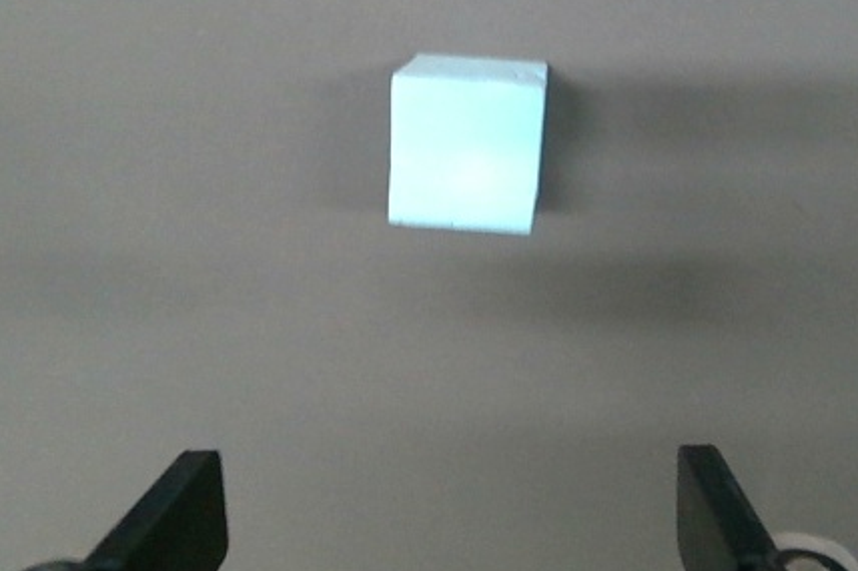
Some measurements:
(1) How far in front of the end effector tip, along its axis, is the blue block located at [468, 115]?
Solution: 14.1 centimeters
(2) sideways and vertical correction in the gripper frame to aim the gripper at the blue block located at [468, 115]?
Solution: Left by 0.3 centimeters and up by 8.4 centimeters
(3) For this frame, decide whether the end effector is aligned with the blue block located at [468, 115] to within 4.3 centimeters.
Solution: No
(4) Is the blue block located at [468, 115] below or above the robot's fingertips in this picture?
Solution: Above
